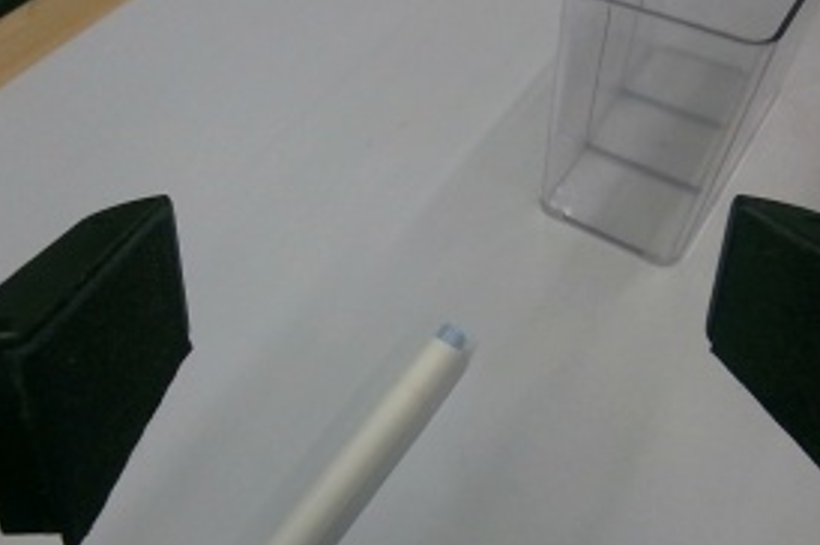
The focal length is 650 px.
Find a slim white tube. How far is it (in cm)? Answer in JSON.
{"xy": [354, 474], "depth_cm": 20.8}
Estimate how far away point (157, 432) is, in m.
0.23
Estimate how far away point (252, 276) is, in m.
0.27
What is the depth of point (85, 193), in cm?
30.8
